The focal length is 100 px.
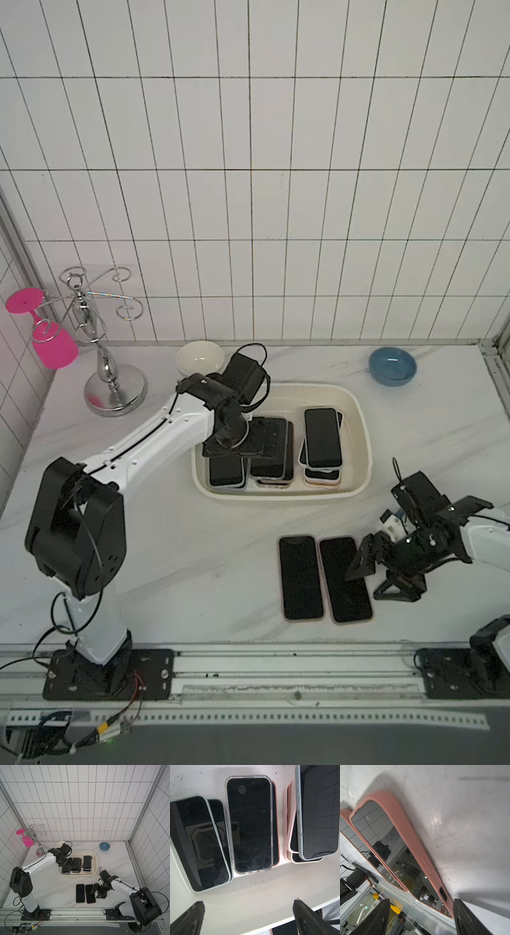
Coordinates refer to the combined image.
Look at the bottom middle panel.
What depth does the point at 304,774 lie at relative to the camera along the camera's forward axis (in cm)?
15.1

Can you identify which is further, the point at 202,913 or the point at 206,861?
the point at 206,861

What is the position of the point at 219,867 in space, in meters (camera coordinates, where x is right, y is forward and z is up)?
(-0.065, 0.167, -0.030)

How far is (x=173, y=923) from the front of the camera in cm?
6.0

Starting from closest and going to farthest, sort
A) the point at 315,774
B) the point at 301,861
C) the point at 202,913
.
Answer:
the point at 202,913
the point at 315,774
the point at 301,861

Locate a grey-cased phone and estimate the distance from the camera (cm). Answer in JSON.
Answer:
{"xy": [318, 812], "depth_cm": 17.0}

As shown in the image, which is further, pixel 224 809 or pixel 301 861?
pixel 301 861

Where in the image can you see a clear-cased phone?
(249,823)

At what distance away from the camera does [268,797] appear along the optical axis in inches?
6.28

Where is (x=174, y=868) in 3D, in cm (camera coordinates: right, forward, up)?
(-13.8, 14.9, -3.0)

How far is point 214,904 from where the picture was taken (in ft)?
0.594

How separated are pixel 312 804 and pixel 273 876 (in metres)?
0.151

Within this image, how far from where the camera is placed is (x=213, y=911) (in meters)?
0.170

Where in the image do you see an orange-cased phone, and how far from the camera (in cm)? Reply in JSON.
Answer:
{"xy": [276, 831], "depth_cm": 18.3}

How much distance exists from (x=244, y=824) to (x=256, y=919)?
148 millimetres

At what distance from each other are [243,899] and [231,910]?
31mm

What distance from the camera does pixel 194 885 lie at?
0.528 feet

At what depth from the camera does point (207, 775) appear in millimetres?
155

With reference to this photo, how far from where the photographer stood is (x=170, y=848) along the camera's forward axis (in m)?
0.144

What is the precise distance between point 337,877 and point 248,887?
179 mm
